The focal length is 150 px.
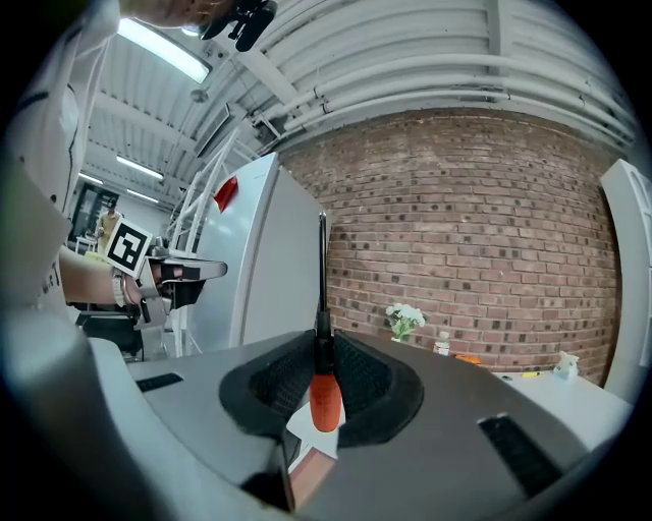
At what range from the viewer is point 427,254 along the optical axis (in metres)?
0.711

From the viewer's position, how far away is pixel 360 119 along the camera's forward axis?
113.3 cm

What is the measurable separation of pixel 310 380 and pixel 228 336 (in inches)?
18.49

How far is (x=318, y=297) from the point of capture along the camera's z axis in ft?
2.967

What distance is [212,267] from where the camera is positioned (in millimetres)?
229

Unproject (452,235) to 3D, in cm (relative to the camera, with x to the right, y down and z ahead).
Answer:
(65.4, -11.1, 65.8)

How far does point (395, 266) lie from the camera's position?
0.785m

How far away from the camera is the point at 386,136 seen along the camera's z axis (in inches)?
37.84

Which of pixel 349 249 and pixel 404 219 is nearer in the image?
pixel 404 219

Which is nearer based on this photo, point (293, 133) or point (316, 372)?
point (316, 372)

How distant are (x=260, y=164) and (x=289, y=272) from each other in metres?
0.465

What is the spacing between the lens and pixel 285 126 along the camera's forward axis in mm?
1265

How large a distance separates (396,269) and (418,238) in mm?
201

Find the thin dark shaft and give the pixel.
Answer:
(323, 280)

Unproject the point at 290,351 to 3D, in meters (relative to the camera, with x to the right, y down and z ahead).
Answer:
(-0.019, 0.052, 0.077)

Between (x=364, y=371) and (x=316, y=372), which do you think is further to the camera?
(x=316, y=372)

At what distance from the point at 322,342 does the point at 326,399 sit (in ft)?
0.161

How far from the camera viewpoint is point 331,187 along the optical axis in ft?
3.670
